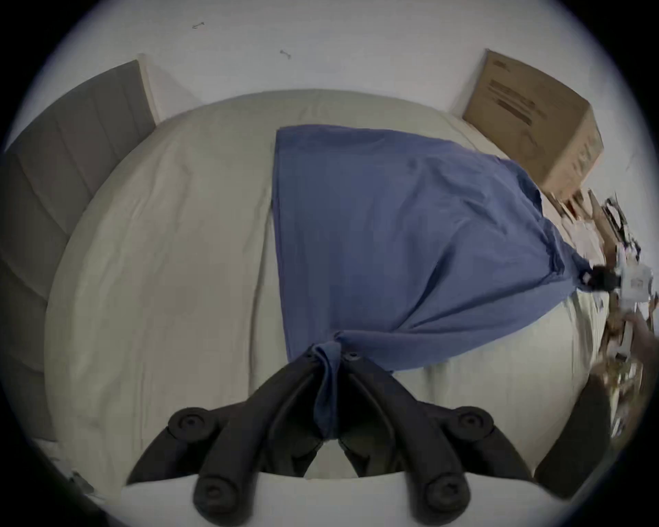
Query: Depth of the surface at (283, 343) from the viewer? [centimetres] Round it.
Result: 13
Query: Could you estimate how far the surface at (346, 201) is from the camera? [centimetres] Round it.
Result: 20
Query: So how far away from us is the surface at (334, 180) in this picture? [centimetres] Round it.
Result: 22
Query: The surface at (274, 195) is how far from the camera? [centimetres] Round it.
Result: 20
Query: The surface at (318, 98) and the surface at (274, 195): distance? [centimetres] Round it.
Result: 51
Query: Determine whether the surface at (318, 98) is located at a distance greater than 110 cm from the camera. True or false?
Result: False.
